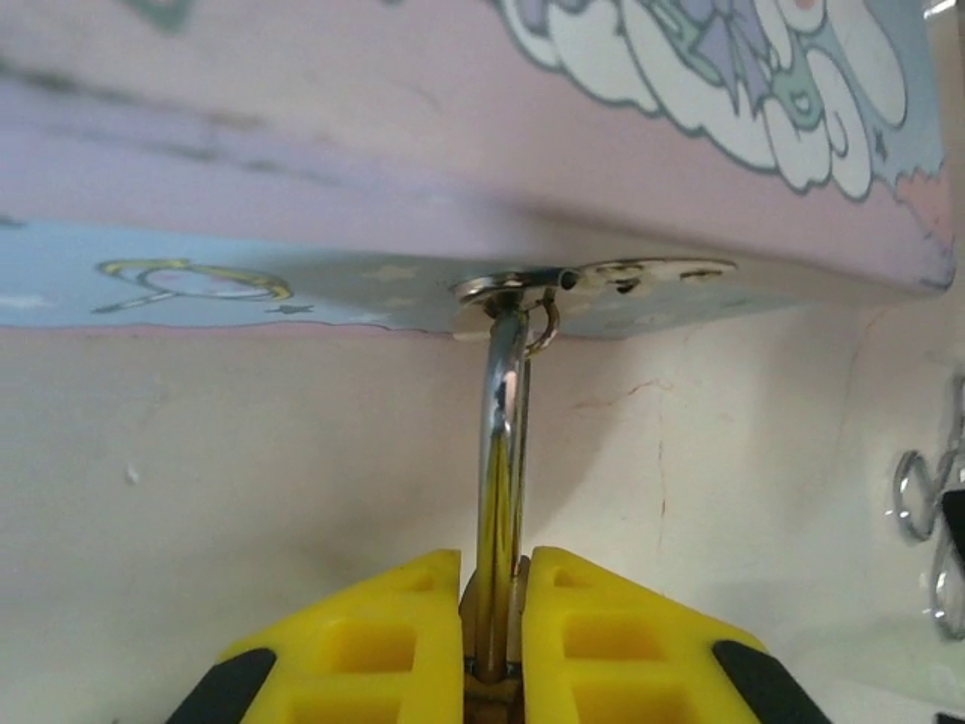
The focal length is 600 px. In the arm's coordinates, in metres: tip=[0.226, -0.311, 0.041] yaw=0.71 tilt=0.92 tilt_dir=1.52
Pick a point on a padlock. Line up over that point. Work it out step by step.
Padlock: pixel (502, 438)
Going straight down, the gripper lands at: (399, 561)
Gap right in the image ≈ -0.019 m, after correcting for the viewing angle (in raw pixels, the point is right of the landing spot)
Gap up in the image ≈ 0.021 m
Image right, in the arm's axes = (cos(yaw), sin(yaw)) = (cos(0.71), sin(0.71)) = (0.758, 0.652)
Image up, in the arm's axes = (-sin(yaw), cos(yaw)) = (-0.652, 0.758)
Move = gap right × image right + gap up × image up = -0.019 × (0.758, 0.652) + 0.021 × (-0.652, 0.758) = (-0.028, 0.004) m
New position = tip + move = (0.226, -0.311) + (-0.028, 0.004) = (0.198, -0.307) m
Distance to move = √((-0.028)² + 0.004²) = 0.028 m
Lined up to begin with (within 0.02 m)? 0.028 ≥ 0.02, so no
